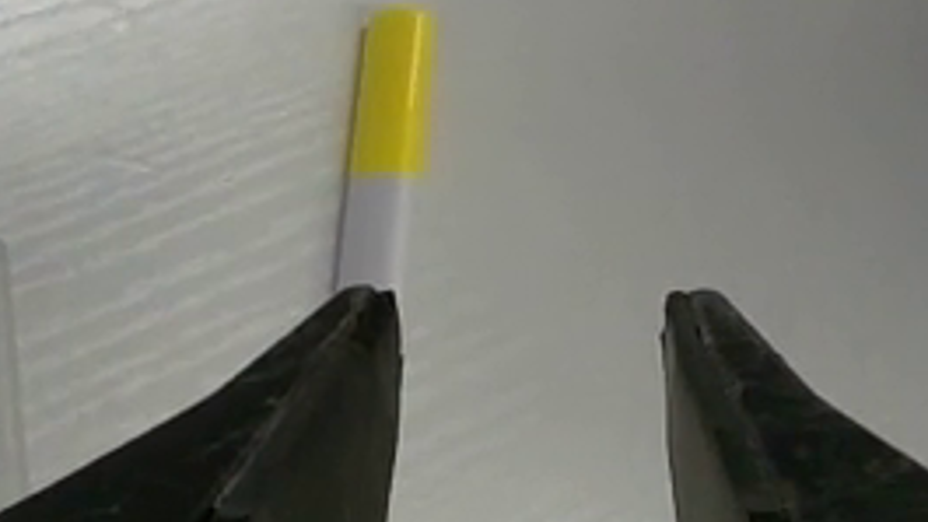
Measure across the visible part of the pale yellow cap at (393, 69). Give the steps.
Real size ≈ 2.9 cm
Edge pixels: (387, 172), (398, 7)
Size in the image = √((398 - 387)² + (172 - 7)²) = 165 px
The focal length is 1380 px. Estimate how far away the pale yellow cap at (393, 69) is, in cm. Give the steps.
Distance = focal length × real size / size in the image = 1380 × 2.9 / 165 = 24.3 cm
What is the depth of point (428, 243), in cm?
24.0
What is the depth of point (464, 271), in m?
0.243
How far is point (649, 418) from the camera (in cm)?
25.7
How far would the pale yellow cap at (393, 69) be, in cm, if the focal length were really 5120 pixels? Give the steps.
Distance = focal length × real size / size in the image = 5120 × 2.9 / 165 = 90.0 cm
